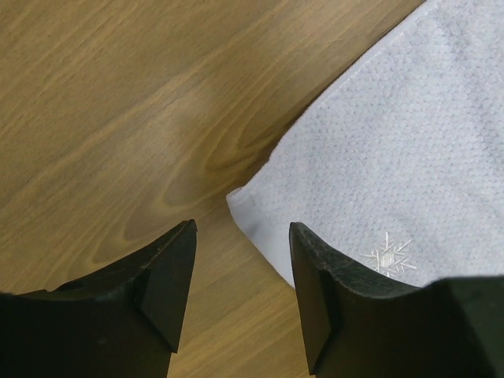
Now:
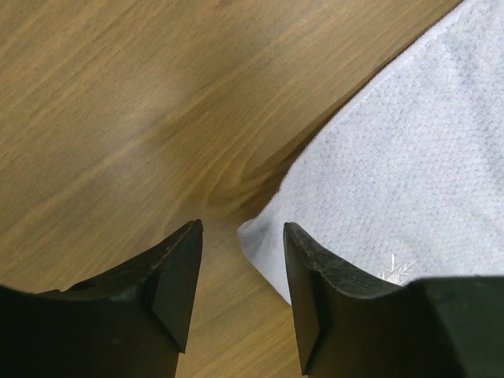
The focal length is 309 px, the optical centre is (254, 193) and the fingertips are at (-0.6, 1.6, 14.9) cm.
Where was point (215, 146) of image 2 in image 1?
[212, 113]
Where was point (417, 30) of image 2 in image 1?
[409, 4]
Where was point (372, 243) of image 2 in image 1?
[365, 220]
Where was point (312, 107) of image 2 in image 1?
[307, 77]
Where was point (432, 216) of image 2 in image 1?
[427, 195]
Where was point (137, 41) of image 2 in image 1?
[140, 11]
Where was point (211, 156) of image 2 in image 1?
[209, 122]
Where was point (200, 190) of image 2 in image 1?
[198, 157]
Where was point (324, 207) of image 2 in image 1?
[317, 182]
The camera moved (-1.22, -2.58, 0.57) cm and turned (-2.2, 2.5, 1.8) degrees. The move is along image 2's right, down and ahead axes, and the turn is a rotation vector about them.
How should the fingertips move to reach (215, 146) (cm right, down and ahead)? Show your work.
In image 1: (212, 113)
Lens distortion: small
Corrected for the turn = (212, 113) rotated by (2.2, -2.5, -1.8) degrees = (195, 101)
Disparity in y = 101 - 146 = -45 px
Pixels from centre = 101 - 193 = -92 px
Depth = (focal length * move down - pixels from centre * move ahead) / disparity = (309 * (-2.58) - (-92) * 0.57) / (-45) = (-797.22 - (-52.44)) / (-45) = -744.78 / (-45) = 16.6 cm
Right of the camera = (x - centre x) * depth / focal length = (215 - 254) * 16.6 / 309 = -2.1 cm
Down from the camera = (y - centre y) * depth / focal length = (146 - 193) * 16.6 / 309 = -2.5 cm
Offset = (right, down, depth) - fingertips = (-2.1, -2.5, 16.6) - (-0.6, 1.6, 14.9) = (-1.5, -4.1, 1.7) cm
Is that point where the fingertips would close? no
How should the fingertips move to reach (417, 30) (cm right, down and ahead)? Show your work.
In image 1: (409, 4)
Lens distortion: small
Corrected for the turn = (409, 4) rotated by (2.2, -2.5, -1.8) degrees = (390, -13)
Disparity in y = -13 - 30 = -43 px
Pixels from centre = -13 - 193 = -206 px
Depth = (focal length * move down - pixels from centre * move ahead) / disparity = (309 * (-2.58) - (-206) * 0.57) / (-43) = (-797.22 - (-117.42)) / (-43) = -679.8 / (-43) = 15.8 cm
Right of the camera ~ 8.5 cm
Down from the camera ~ -8.5 cm
Offset = (right, down, depth) - fingertips = (8.5, -8.5, 15.8) - (-0.6, 1.6, 14.9) = (9.1, -10.1, 0.9) cm
Is that point where the fingertips would close? no
